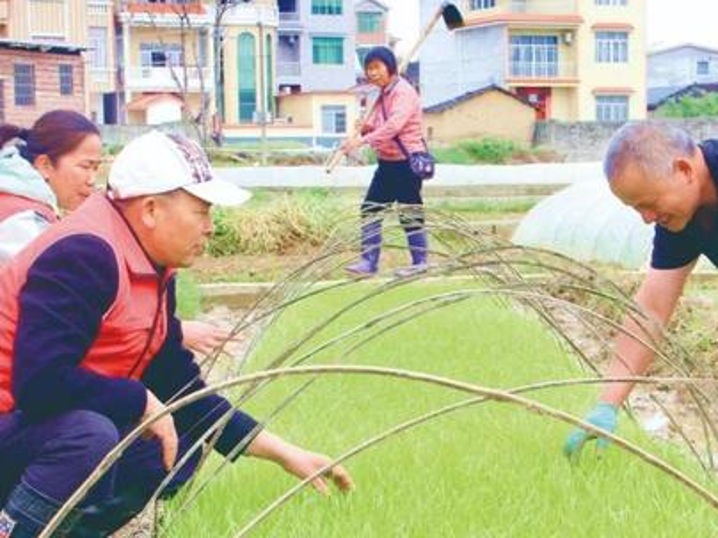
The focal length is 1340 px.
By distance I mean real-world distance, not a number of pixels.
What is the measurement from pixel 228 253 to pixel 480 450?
25.8 ft

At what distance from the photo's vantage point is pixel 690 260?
367 cm

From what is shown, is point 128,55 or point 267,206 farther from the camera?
point 128,55

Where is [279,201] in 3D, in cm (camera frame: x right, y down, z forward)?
(-71, -61, 1214)

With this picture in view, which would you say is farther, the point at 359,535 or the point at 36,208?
the point at 36,208

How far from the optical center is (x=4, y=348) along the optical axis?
9.62 feet

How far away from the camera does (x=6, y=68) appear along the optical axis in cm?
3374

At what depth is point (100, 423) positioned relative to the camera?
2943 millimetres

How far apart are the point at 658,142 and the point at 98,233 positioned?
1.32 m

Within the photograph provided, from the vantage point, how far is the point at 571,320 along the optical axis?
826cm

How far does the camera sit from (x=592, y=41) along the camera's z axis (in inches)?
1607

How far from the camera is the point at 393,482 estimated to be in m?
3.41

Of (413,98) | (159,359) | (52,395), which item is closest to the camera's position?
(52,395)

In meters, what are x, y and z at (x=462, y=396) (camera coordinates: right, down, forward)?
(0.34, 0.42, 4.41)

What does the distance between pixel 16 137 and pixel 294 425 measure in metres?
1.26

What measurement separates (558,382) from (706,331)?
460cm

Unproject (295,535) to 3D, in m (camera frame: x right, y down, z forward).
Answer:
(-0.14, 0.60, 3.01)

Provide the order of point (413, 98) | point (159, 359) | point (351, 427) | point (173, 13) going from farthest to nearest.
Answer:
point (173, 13) → point (413, 98) → point (351, 427) → point (159, 359)

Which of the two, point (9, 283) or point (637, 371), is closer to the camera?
point (9, 283)

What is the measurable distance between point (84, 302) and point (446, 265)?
0.88 metres

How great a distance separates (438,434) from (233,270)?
656 cm

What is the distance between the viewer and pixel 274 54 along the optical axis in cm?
4212

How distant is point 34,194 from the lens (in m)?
3.48
